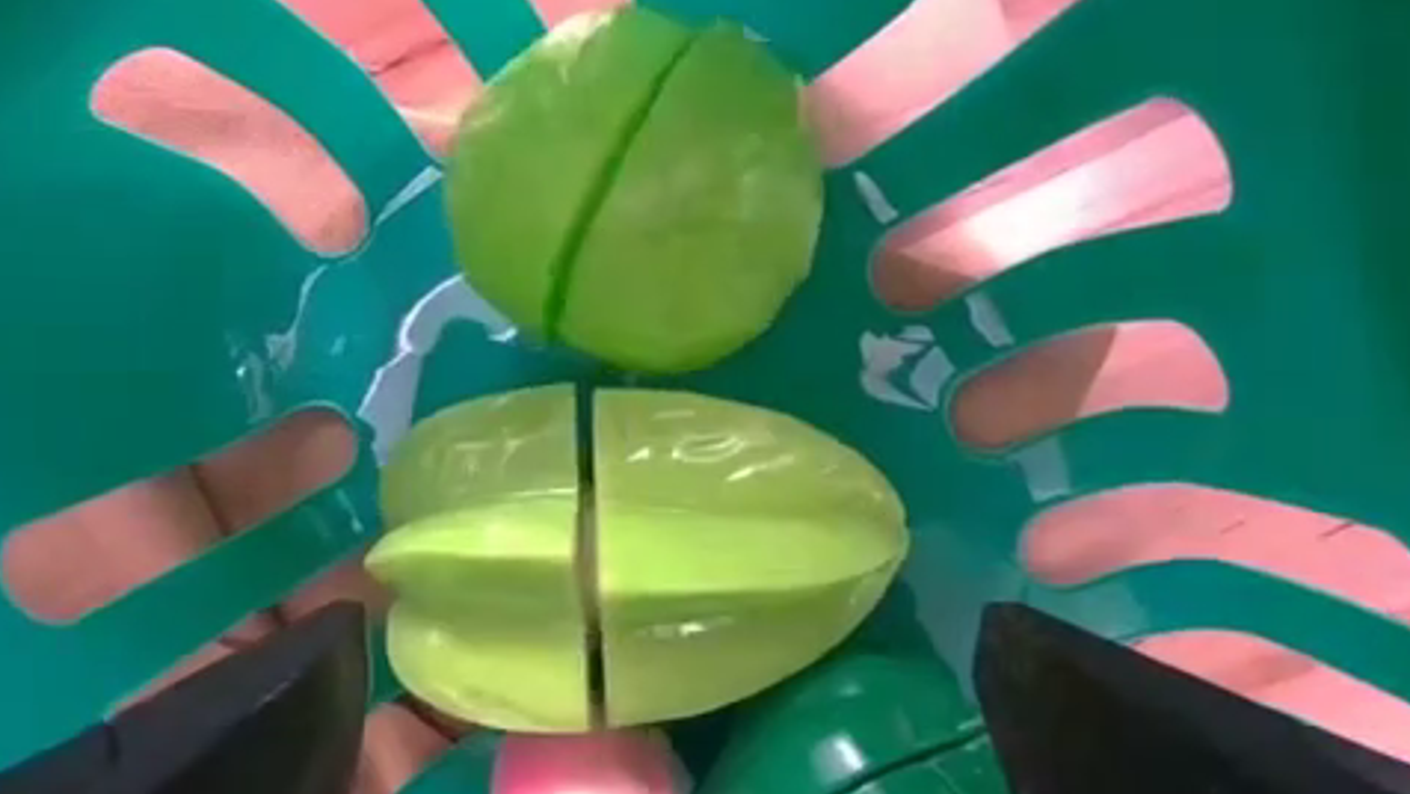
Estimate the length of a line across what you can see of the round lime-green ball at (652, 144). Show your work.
Physical span ≈ 4.4 cm
Edge pixels: (577, 354), (695, 25)
Apparent span = √((695 − 577)² + (354 − 25)²) = 350 px
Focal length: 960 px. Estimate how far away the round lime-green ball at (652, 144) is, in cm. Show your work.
Distance from the camera = focal length × physical span ÷ apparent span = 960 × 4.4 ÷ 350 = 12.1 cm
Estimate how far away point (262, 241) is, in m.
0.164
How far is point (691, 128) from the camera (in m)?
0.116
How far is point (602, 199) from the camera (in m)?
0.116
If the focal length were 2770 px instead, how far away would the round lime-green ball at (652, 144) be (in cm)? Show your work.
Distance from the camera = focal length × physical span ÷ apparent span = 2770 × 4.4 ÷ 350 = 34.8 cm
